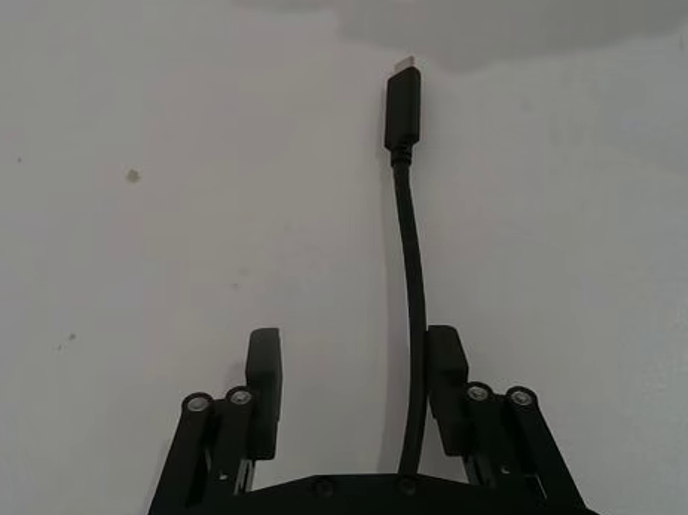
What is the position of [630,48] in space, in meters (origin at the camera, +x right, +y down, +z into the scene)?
(0.105, -0.077, 0.219)

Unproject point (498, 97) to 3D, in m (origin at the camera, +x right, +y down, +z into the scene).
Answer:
(0.055, -0.057, 0.214)

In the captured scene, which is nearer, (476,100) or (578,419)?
(578,419)

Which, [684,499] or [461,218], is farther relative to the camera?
[461,218]

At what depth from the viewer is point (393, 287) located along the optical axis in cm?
18.9

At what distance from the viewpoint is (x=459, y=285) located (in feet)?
0.598

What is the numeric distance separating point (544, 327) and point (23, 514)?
165 millimetres

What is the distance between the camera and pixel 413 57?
0.225 m

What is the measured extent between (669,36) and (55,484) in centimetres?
26.0

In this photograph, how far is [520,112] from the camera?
210 millimetres

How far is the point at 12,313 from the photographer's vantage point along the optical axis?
20.2cm

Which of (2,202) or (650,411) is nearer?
(650,411)

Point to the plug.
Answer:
[398, 115]

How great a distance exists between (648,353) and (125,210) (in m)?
0.178

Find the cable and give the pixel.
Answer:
(412, 253)

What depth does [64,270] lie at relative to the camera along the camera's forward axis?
8.07 inches

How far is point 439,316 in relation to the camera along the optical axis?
7.03 inches

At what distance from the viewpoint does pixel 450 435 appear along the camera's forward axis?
0.470ft
